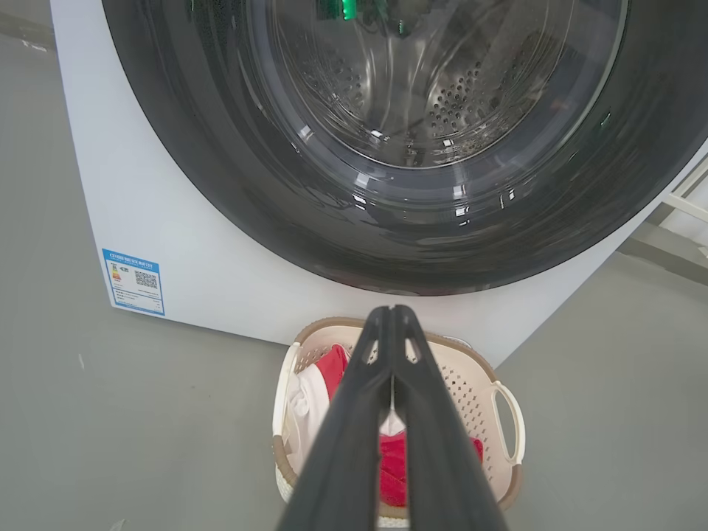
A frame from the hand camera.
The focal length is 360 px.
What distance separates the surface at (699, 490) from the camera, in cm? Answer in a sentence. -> The depth of the surface at (699, 490) is 63.4 cm.
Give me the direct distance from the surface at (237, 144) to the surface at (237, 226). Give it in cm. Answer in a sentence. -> The surface at (237, 144) and the surface at (237, 226) sit about 10.4 cm from each other.
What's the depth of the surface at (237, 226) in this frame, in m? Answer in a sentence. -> The surface at (237, 226) appears at a camera distance of 0.432 m.
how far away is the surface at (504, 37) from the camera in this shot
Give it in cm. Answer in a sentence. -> The depth of the surface at (504, 37) is 31.6 cm.
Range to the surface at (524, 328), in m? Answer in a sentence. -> Looking through the camera, the surface at (524, 328) is about 0.519 m away.
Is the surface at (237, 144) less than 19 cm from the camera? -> no
